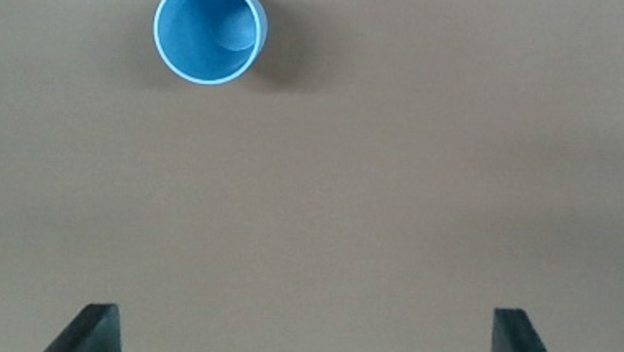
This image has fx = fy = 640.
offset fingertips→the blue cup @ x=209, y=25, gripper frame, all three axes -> 113 mm to the left, then 73 mm up, then 409 mm forward.
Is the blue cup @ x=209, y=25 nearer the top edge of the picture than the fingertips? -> Yes.
